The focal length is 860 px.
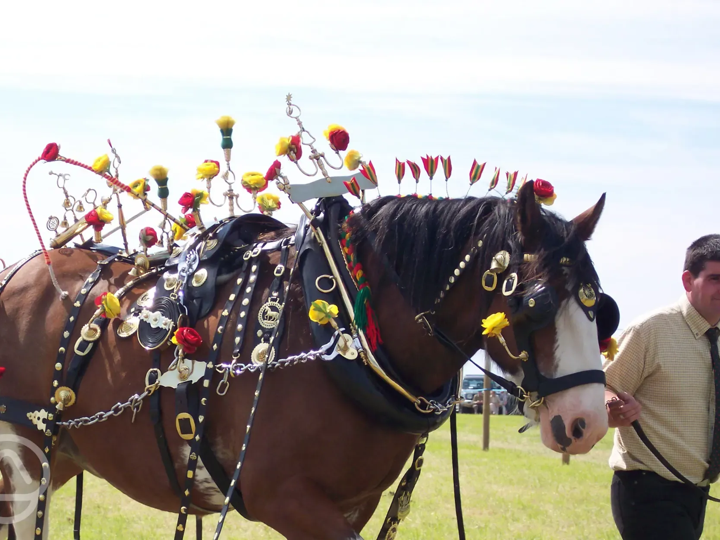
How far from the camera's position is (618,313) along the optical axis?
2.89 meters

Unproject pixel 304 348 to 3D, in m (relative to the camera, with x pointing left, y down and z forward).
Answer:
(0.19, 0.28, 3.03)

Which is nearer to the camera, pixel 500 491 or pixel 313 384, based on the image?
pixel 313 384

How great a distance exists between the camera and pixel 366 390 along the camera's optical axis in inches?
112

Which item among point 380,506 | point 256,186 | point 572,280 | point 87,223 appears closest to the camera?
point 572,280

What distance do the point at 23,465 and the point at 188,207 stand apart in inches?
52.9

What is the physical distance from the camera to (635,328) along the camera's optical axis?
377cm

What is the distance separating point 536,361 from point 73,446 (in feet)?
7.13

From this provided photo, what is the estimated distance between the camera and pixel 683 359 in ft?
12.2

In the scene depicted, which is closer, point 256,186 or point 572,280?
point 572,280

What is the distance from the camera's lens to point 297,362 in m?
2.97

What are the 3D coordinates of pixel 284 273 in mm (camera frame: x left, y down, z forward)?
(278, 14, 3182)

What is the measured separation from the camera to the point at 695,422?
3.71 m

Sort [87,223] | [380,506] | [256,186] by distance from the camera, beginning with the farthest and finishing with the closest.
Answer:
[380,506] → [87,223] → [256,186]

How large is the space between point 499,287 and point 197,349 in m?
1.15

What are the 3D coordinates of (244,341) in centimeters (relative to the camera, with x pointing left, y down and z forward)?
(42, 26, 310)

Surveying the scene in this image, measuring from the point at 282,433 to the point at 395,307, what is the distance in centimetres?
58

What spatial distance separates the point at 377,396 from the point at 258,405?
43 centimetres

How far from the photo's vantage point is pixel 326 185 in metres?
3.30

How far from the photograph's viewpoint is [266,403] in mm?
2971

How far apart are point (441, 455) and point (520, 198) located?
8612 mm

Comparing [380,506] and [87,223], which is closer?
[87,223]

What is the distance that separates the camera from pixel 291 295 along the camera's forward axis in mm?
3126
